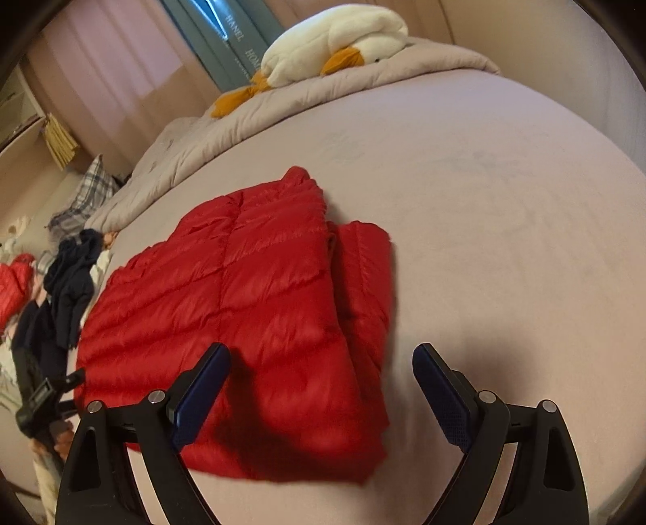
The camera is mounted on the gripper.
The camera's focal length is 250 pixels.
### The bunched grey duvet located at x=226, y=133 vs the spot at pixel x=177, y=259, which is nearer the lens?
The nearer one is the spot at pixel x=177, y=259.

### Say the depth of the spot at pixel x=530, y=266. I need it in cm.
The camera is 14.2 centimetres from the spot at pixel x=530, y=266.

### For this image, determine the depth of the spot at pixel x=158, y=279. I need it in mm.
165 millimetres or so.

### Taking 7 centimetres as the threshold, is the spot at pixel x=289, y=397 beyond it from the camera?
yes

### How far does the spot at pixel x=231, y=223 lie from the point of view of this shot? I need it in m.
Estimated at 0.187 metres.

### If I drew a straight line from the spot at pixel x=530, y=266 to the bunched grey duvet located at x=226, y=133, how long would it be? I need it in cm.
Looks like 72.0 centimetres.

